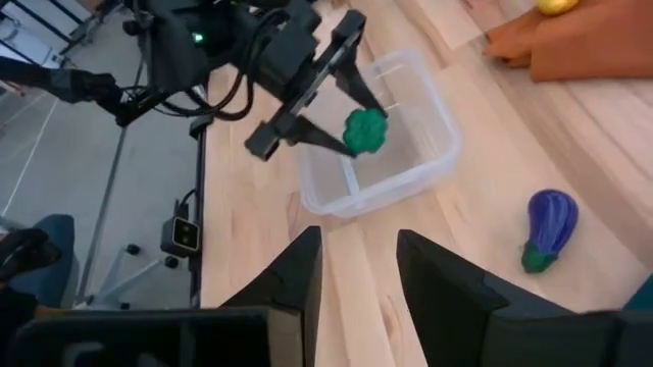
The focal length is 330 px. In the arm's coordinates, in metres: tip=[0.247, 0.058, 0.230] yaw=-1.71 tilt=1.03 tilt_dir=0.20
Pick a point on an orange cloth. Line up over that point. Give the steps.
Orange cloth: pixel (590, 42)
Spot straight below the gripper: (473, 342)
Gap right in the picture ~ 0.172 m
Gap up in the picture ~ 0.248 m
Picture right, in the arm's axes = (cos(yaw), sin(yaw)) = (cos(-1.71), sin(-1.71)) = (-0.139, -0.990)
Picture up, in the arm's axes = (-sin(yaw), cos(yaw)) = (0.990, -0.139)
Move = gap right * picture right + gap up * picture up = 0.172 * (-0.139, -0.990) + 0.248 * (0.990, -0.139) = (0.222, -0.205) m
New position = tip + move = (0.247, 0.058) + (0.222, -0.205) = (0.469, -0.147) m
Distance to move = sqrt(0.222**2 + (-0.205)**2) = 0.302 m
Already lined up (within 0.02 m)? 0.302 >= 0.02, so no
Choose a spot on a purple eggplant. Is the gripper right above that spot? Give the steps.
Purple eggplant: pixel (552, 204)
Spot straight below the gripper: (473, 342)
Gap right in the picture ~ 0.090 m
Gap up in the picture ~ 0.094 m
Picture right, in the arm's axes = (cos(yaw), sin(yaw)) = (cos(-1.71), sin(-1.71)) = (-0.139, -0.990)
Picture up, in the arm's axes = (-sin(yaw), cos(yaw)) = (0.990, -0.139)
Move = gap right * picture right + gap up * picture up = 0.090 * (-0.139, -0.990) + 0.094 * (0.990, -0.139) = (0.081, -0.102) m
New position = tip + move = (0.247, 0.058) + (0.081, -0.102) = (0.328, -0.044) m
Distance to move = sqrt(0.081**2 + (-0.102)**2) = 0.130 m
Lined up (within 0.02 m)? 0.130 >= 0.02, so no
